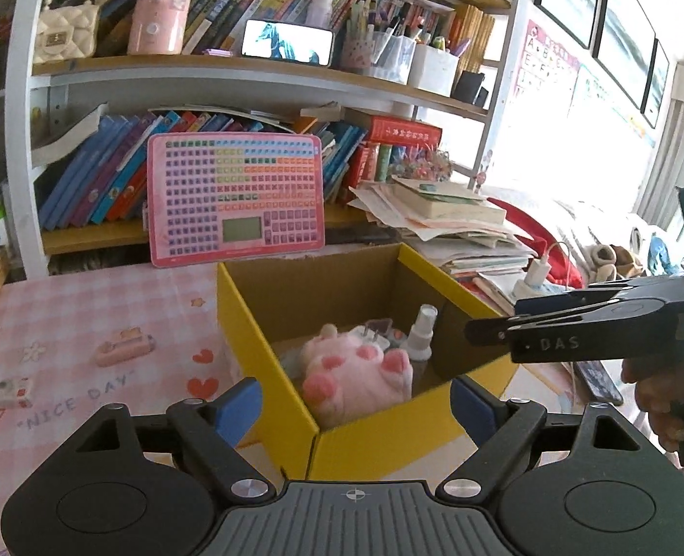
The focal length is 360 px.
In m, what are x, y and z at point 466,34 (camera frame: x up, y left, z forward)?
(0.572, -0.280, 0.666)

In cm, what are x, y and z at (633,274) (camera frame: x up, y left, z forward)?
(3.6, -145.9, 138.6)

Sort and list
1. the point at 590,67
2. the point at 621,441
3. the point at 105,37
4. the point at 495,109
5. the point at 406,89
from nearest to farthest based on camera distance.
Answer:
the point at 621,441 → the point at 105,37 → the point at 406,89 → the point at 495,109 → the point at 590,67

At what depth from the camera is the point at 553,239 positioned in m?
1.08

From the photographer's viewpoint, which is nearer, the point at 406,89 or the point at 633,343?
the point at 633,343

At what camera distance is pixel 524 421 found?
7.9 cm

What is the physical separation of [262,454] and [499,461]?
279mm

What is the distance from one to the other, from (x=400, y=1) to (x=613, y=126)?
1973mm

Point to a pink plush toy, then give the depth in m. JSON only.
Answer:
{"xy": [356, 372], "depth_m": 0.248}

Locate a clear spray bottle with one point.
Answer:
(423, 333)

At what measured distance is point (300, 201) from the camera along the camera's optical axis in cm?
64.6

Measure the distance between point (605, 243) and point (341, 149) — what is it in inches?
63.93

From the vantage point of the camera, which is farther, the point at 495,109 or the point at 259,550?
the point at 495,109

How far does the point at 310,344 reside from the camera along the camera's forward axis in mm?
288

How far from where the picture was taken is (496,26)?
683 mm

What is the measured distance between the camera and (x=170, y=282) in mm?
503

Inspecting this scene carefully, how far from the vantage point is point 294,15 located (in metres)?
0.52

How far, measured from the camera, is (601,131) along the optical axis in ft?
5.18

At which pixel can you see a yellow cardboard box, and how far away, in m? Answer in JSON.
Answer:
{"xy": [239, 329], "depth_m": 0.301}

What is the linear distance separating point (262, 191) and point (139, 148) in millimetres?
235
